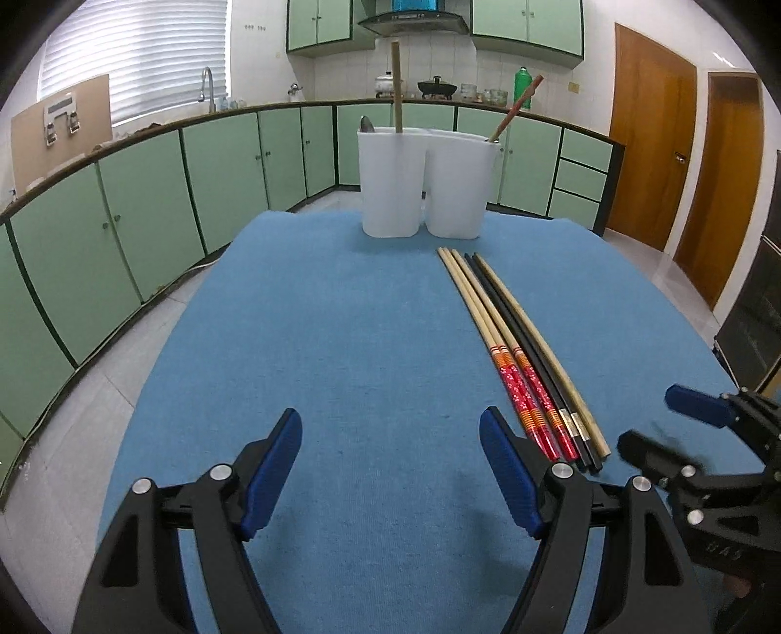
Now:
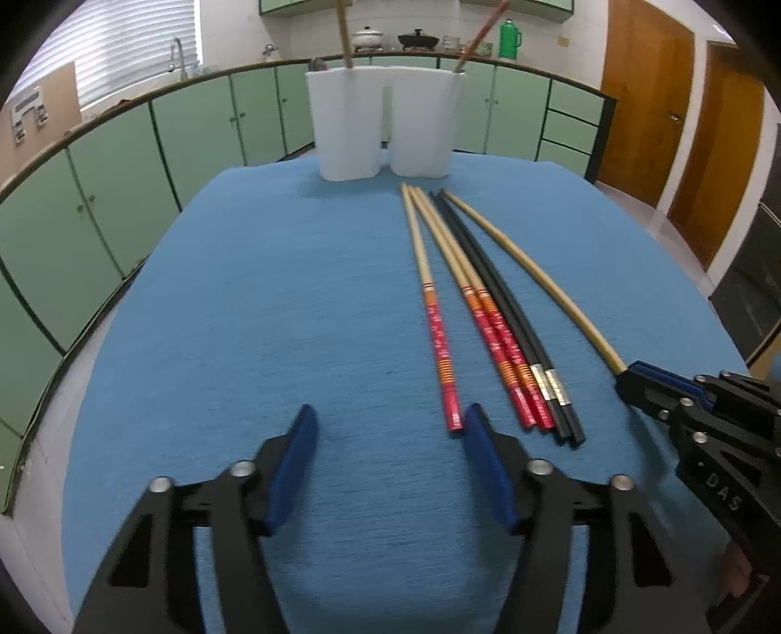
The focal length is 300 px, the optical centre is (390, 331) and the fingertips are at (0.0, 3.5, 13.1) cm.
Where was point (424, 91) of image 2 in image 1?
[463, 159]
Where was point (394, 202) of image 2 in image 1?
[434, 263]
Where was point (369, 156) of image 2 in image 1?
[410, 217]
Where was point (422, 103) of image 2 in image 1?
[461, 169]
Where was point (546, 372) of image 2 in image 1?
[571, 414]
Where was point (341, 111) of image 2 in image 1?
[389, 173]
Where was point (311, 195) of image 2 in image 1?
[357, 250]
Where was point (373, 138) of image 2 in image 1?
[414, 200]
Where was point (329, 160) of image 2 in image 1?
[372, 217]
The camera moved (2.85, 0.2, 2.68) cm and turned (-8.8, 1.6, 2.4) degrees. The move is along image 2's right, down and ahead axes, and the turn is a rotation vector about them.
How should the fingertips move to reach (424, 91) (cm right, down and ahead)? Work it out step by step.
In image 1: (463, 159)
Lens distortion: too large to triangulate
Estimated depth ≈ 20.4 cm
Right of the camera ≈ 3.1 cm
Down from the camera ≈ -21.6 cm
From the fingertips = (right, down, depth) - fingertips = (3.1, -21.6, 20.4) - (0.0, 3.5, 13.1) = (3.1, -25.1, 7.3) cm
Between the fingers? no
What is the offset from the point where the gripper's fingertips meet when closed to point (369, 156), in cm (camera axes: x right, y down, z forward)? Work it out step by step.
In image 1: (410, 217)
Lens distortion: too large to triangulate
Estimated depth ≈ 26.2 cm
Right of the camera ≈ -2.1 cm
Down from the camera ≈ -17.5 cm
From the fingertips = (right, down, depth) - fingertips = (-2.1, -17.5, 26.2) - (0.0, 3.5, 13.1) = (-2.1, -21.0, 13.1) cm
Between the fingers? no
